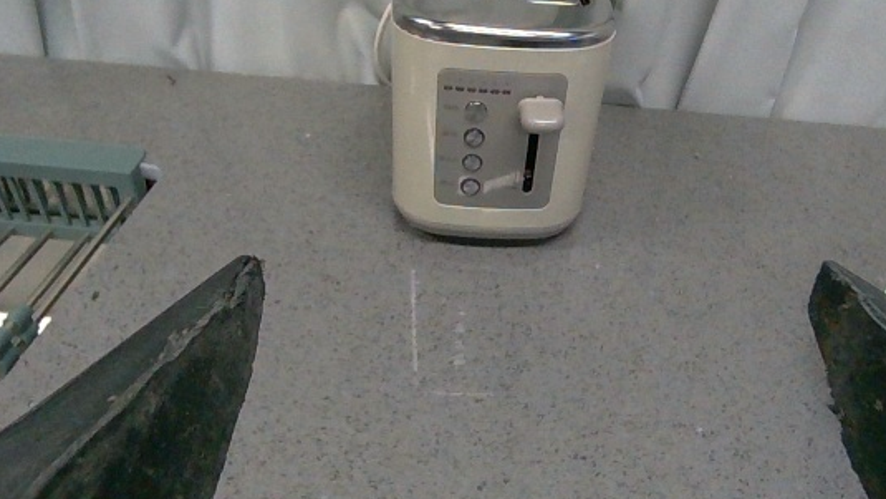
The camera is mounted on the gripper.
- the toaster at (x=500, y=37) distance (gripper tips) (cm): 32
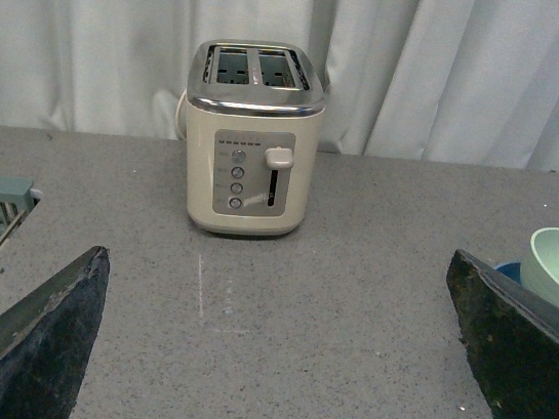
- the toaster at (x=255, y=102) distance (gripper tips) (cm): 33
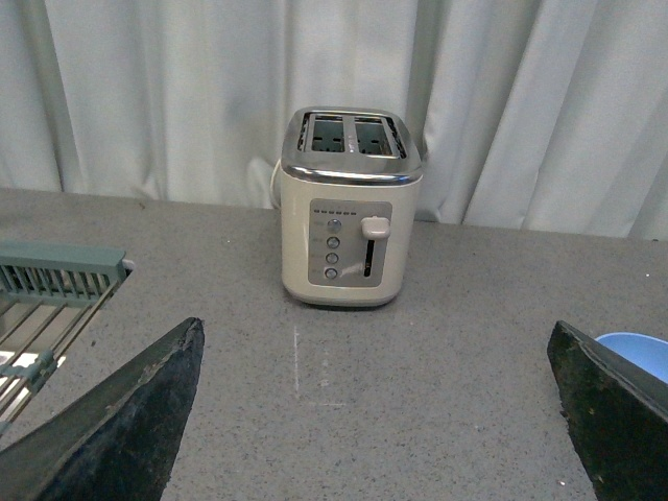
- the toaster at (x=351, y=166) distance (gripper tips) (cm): 33
